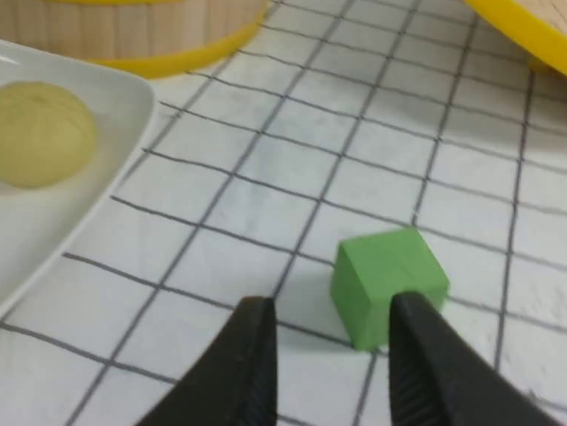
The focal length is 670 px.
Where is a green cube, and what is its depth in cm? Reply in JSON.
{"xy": [388, 264], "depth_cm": 26.3}
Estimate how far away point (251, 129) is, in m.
0.38
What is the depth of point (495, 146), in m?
0.39
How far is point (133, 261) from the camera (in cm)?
29.8
